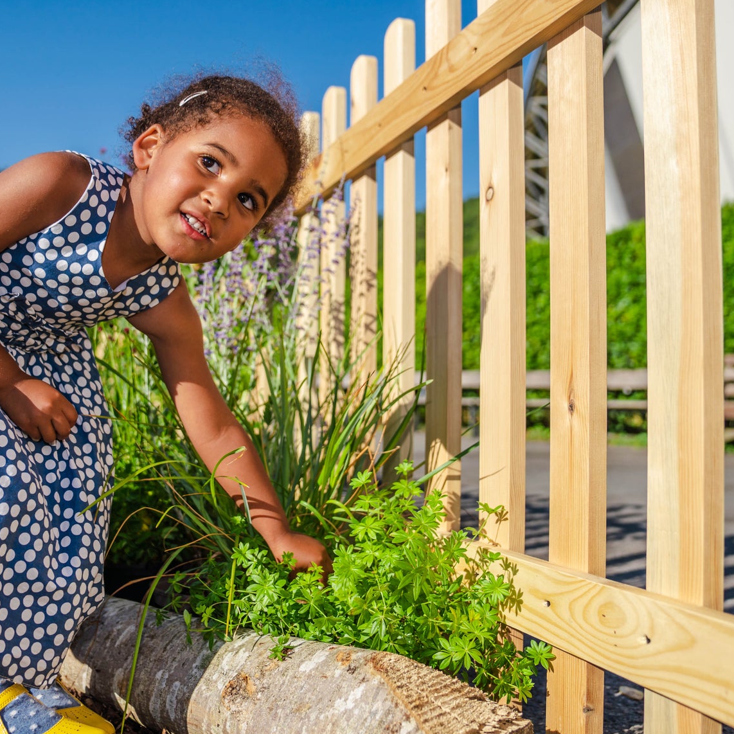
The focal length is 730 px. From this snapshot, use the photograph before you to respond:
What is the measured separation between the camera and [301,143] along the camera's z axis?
1890 millimetres

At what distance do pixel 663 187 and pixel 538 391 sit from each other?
798 cm

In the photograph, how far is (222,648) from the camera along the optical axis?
5.03 ft

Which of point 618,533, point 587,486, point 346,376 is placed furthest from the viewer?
point 618,533

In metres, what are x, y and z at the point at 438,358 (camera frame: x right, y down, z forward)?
(0.20, -0.03, 2.09)

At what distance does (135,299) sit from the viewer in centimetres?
178

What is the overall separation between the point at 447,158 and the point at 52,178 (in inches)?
41.7

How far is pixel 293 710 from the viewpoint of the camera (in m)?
1.32

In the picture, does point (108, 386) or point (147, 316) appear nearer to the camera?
point (147, 316)

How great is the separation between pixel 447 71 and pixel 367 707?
1576 millimetres

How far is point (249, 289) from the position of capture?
108 inches

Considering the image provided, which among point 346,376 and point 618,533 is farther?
point 618,533

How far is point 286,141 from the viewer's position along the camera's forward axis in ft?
5.79

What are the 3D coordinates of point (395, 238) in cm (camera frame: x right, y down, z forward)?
(10, -43, 245)

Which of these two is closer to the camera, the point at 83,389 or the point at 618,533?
the point at 83,389

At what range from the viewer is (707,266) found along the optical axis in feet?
3.99

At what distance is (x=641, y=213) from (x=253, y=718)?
13.6 m

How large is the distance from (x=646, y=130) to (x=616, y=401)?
6.97m

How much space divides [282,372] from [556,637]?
1.11m

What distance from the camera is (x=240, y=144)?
5.21 feet

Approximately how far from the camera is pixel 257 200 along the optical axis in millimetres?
1663

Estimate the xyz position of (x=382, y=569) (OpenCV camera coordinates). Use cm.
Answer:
(3, 40, 146)

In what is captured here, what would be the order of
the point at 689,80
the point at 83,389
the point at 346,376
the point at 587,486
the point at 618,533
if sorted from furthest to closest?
the point at 618,533 > the point at 346,376 > the point at 83,389 > the point at 587,486 > the point at 689,80
